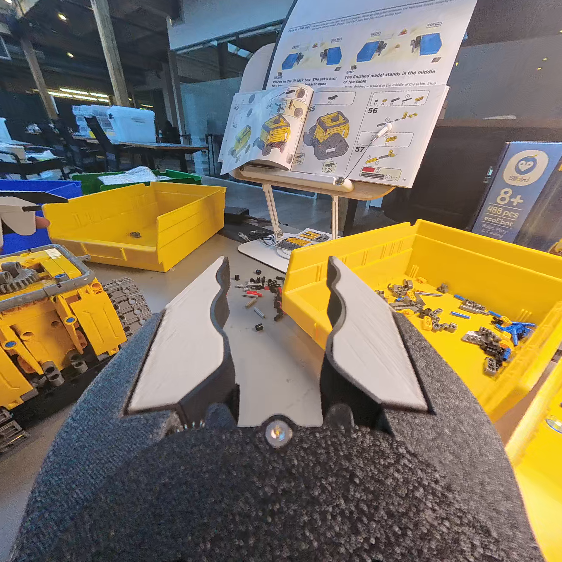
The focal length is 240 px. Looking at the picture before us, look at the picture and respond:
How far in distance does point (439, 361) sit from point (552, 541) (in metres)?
0.197

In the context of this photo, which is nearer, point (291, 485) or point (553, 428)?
point (291, 485)

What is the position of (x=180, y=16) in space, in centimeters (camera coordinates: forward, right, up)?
(430.3, -183.0, 483.2)

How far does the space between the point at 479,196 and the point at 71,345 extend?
2.251 metres

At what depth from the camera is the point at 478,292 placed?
1.183ft

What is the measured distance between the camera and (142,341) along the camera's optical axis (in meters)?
0.078

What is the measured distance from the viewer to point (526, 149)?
0.319 metres

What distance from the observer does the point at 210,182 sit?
4.606 m

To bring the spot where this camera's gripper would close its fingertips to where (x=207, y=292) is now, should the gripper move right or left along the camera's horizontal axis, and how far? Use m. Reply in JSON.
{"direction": "left", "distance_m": 0.031}

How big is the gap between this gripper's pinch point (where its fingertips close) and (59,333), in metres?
0.192

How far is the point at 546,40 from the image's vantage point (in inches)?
87.11

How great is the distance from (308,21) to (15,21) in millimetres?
8395

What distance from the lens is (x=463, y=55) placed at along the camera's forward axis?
8.463 feet

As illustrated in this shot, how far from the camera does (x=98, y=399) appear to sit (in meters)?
0.062

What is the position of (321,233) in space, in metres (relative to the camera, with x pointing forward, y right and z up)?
(0.636, 0.109, 0.128)

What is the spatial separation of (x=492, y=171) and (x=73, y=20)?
25.747 ft

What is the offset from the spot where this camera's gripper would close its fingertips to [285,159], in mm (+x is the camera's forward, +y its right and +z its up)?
(223, 8, 179)

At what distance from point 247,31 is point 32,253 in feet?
17.673

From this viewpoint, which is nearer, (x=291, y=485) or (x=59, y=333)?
(x=291, y=485)

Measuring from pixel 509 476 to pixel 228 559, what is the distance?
5.7 centimetres

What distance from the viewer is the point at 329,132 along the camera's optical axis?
14.09 inches

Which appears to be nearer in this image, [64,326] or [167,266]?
[64,326]

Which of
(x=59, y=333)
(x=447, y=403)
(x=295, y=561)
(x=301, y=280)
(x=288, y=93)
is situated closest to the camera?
(x=295, y=561)

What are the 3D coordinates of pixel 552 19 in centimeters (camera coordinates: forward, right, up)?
(223.7, 257.9, 248.2)

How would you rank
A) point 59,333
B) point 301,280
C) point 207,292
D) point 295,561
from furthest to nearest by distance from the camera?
point 301,280 > point 59,333 > point 207,292 > point 295,561

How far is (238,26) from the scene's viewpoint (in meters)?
3.785

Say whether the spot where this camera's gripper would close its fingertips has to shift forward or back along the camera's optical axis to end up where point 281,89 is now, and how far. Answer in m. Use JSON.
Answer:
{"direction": "forward", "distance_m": 0.227}
